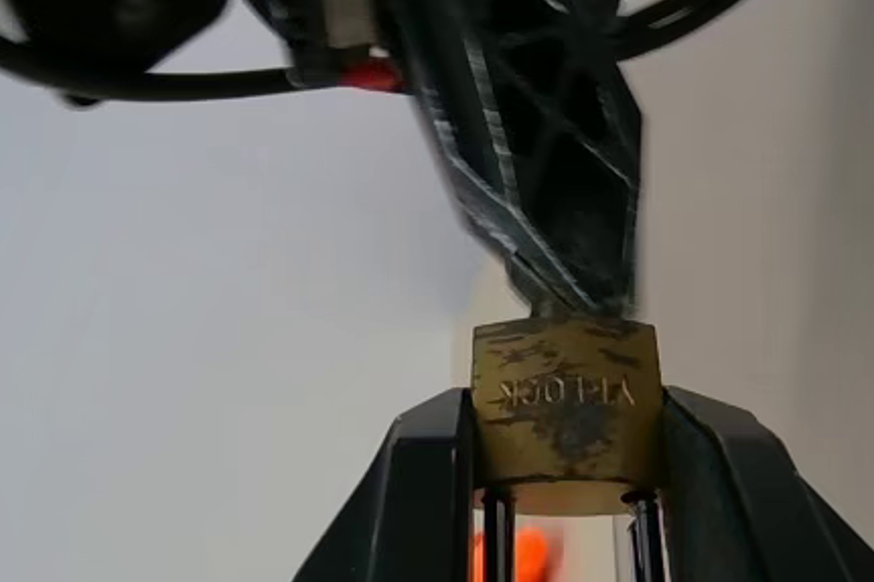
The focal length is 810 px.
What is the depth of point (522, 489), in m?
0.094
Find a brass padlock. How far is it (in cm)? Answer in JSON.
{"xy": [564, 388], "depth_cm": 9.5}
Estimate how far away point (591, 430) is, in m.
0.093
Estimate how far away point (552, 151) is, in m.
0.099
